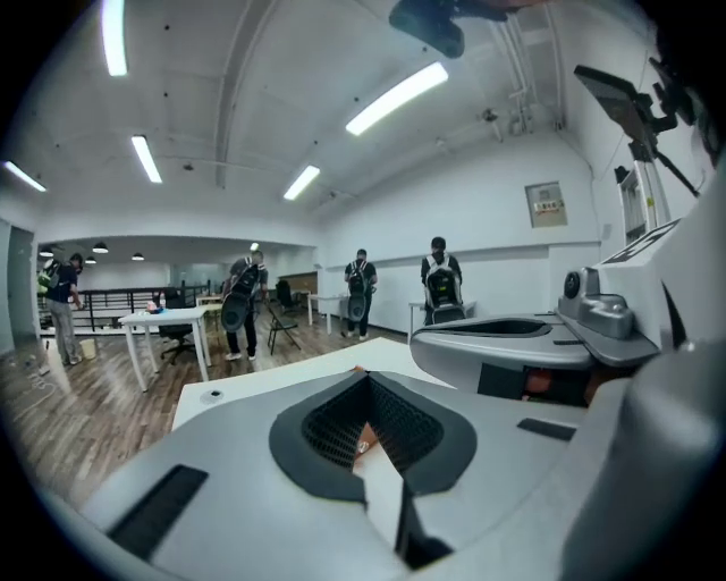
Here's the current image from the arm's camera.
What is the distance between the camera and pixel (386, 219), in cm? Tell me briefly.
The z-distance from the camera to pixel (386, 219) is 312.0 cm.

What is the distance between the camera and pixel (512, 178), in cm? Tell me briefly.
The z-distance from the camera to pixel (512, 178) is 158.1 cm.

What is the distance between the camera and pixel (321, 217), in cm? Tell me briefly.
The z-distance from the camera to pixel (321, 217) is 470.8 cm.

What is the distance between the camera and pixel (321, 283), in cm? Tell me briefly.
The z-distance from the camera to pixel (321, 283) is 482.9 cm.

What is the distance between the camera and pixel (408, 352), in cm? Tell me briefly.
The z-distance from the camera to pixel (408, 352) is 65.6 cm.

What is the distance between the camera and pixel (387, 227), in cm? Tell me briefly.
The z-distance from the camera to pixel (387, 227) is 311.2 cm.

